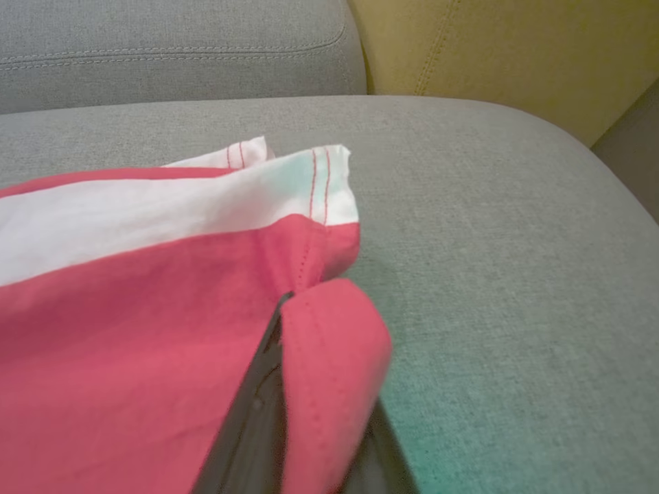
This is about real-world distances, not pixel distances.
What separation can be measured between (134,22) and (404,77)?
0.269 meters

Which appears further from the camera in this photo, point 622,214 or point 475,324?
point 622,214

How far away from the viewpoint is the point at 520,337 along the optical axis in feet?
0.477

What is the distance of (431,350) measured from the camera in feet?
0.441

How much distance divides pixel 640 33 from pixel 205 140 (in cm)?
40.9

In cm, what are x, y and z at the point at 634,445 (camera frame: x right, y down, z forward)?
(11.8, 7.7, 12.8)

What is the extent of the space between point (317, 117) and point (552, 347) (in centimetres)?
18.1

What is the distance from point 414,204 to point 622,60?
1.120 ft

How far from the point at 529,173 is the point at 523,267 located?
0.260 ft

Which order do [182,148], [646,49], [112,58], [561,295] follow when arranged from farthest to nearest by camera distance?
[646,49]
[112,58]
[182,148]
[561,295]

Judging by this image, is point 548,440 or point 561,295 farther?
point 561,295

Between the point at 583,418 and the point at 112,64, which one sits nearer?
the point at 583,418

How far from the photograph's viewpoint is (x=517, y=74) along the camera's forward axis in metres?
0.350

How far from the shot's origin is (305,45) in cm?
35.2

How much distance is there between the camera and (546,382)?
0.136 meters

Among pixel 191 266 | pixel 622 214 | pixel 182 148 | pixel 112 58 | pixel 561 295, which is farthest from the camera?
pixel 112 58

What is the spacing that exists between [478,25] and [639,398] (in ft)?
1.022

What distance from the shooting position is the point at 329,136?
212 mm

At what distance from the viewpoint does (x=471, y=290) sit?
0.508 ft

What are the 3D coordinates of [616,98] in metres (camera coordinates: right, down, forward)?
(0.320, -0.166, 0.402)

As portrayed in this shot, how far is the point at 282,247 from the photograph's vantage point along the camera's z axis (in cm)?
11.5

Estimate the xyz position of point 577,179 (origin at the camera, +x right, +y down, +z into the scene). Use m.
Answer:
(0.157, -0.042, 0.226)

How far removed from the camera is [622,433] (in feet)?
0.426
